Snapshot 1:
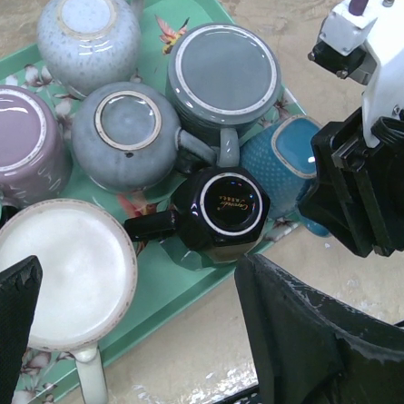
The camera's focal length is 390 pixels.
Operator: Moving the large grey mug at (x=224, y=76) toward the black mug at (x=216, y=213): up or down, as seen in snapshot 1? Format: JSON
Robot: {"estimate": "down"}
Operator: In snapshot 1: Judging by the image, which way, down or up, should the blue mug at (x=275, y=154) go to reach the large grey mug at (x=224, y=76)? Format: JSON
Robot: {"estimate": "up"}
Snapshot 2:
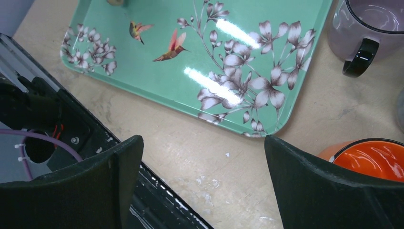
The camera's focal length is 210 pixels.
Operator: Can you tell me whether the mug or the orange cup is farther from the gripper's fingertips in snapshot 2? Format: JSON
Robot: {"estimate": "orange cup"}
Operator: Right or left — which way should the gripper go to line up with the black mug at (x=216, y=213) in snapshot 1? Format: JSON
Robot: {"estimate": "right"}
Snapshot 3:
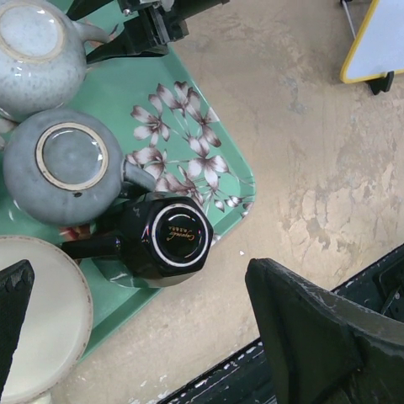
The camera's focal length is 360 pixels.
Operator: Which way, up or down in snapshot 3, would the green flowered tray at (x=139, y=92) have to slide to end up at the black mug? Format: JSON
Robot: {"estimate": "down"}
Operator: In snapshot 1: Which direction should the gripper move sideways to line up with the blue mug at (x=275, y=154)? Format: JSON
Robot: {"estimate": "right"}
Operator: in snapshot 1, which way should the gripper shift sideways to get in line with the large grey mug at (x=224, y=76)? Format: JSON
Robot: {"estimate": "right"}
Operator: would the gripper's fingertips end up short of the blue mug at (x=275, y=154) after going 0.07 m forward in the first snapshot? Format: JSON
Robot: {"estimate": true}
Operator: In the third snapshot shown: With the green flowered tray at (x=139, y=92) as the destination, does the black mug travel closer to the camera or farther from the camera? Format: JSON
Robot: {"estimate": "farther"}
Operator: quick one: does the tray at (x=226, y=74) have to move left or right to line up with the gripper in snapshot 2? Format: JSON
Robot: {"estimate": "left"}
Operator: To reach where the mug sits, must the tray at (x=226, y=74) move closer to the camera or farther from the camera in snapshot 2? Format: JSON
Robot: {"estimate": "closer"}
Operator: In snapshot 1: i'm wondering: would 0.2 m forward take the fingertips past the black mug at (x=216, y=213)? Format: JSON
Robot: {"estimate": true}
